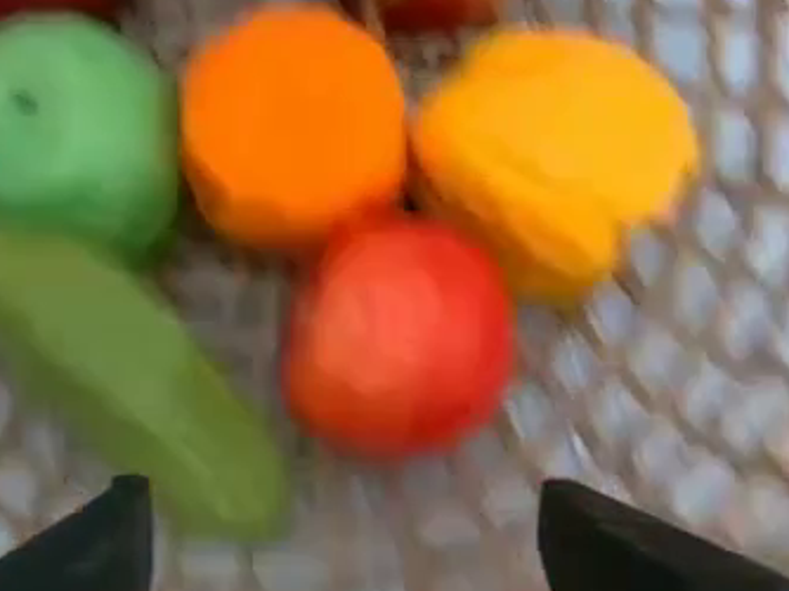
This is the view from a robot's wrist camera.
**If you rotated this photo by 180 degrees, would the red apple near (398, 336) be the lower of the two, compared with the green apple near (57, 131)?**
no

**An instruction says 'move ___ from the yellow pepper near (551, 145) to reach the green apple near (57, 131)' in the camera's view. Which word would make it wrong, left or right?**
right

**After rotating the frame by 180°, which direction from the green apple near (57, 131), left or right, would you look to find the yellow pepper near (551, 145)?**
left

